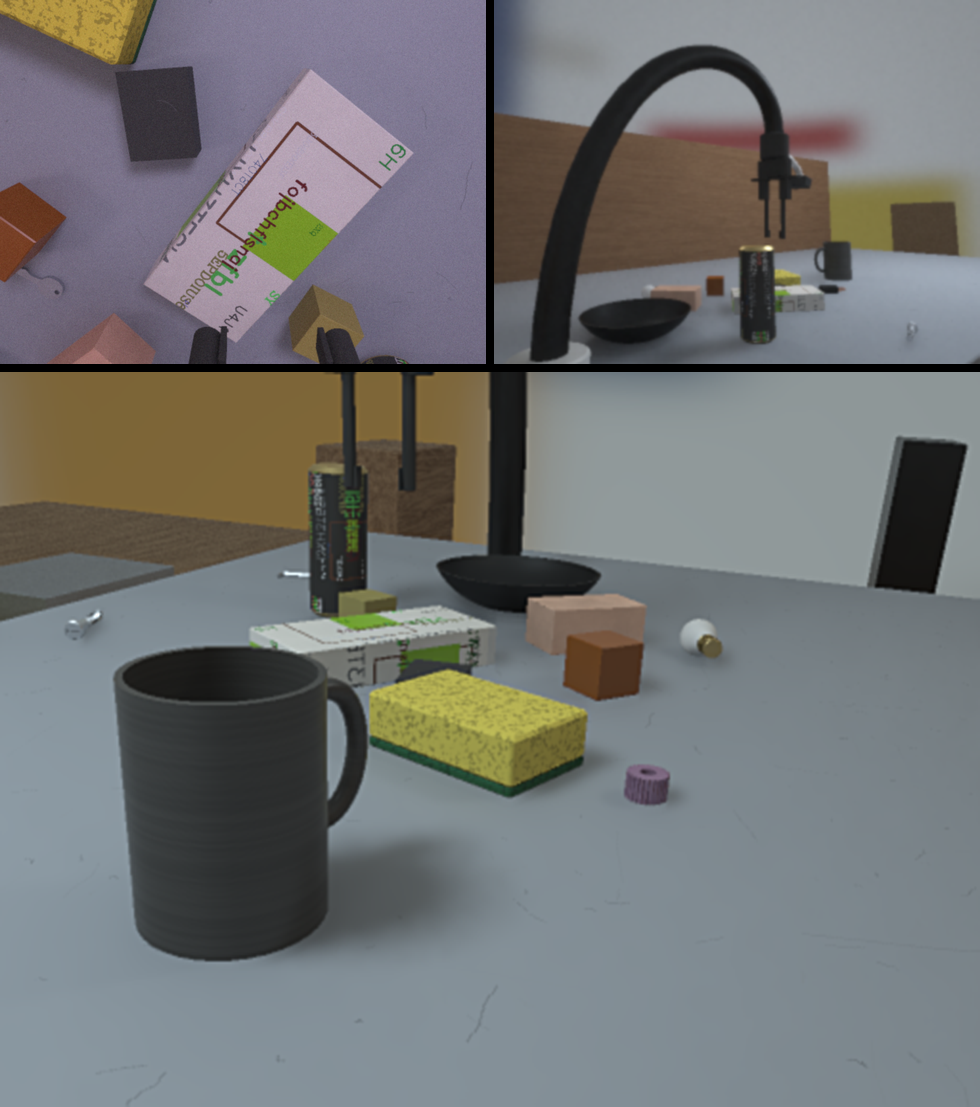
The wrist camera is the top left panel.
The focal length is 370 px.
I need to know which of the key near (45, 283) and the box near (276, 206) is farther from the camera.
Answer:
The key, I'd say.
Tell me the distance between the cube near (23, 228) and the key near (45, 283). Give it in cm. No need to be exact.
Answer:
Close to 7 centimetres.
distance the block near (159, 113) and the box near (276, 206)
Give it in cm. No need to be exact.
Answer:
Best guess: 9 centimetres.
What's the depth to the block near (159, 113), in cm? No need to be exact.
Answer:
Somewhere near 22 centimetres.
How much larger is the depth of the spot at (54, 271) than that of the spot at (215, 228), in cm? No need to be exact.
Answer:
It's 5 centimetres farther away.
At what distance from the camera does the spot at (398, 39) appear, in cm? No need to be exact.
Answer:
Maybe 22 centimetres.
